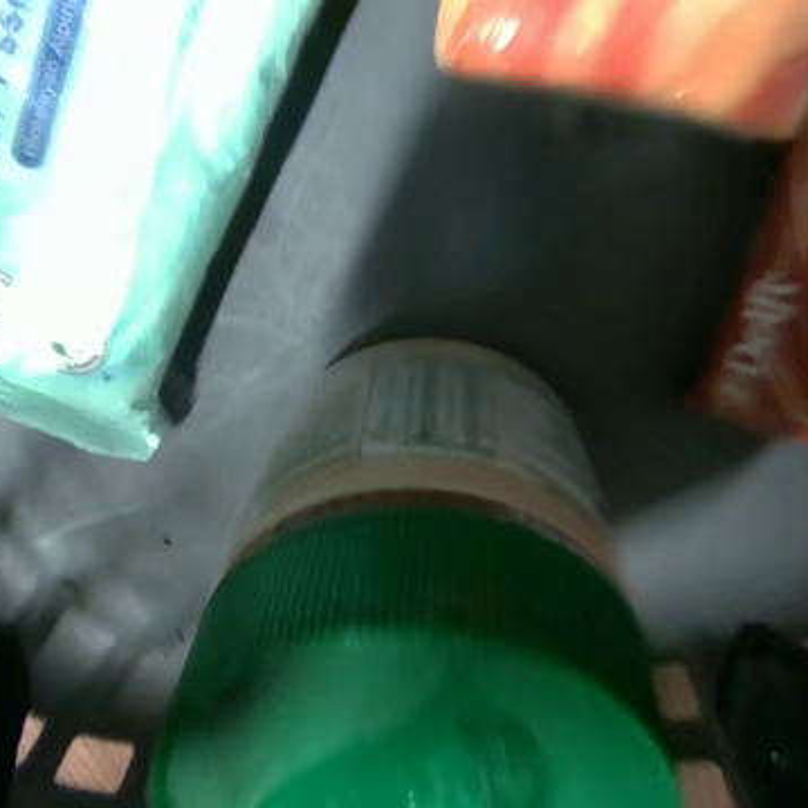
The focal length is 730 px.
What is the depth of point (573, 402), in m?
0.152
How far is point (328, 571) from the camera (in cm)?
8.7
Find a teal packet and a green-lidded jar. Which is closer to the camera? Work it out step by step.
Teal packet: at (34, 131), depth ≈ 11.3 cm
Green-lidded jar: at (418, 672), depth ≈ 7.5 cm
Compare the depths: 7.5 < 11.3
Closer to the camera: green-lidded jar
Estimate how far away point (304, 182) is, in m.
0.137
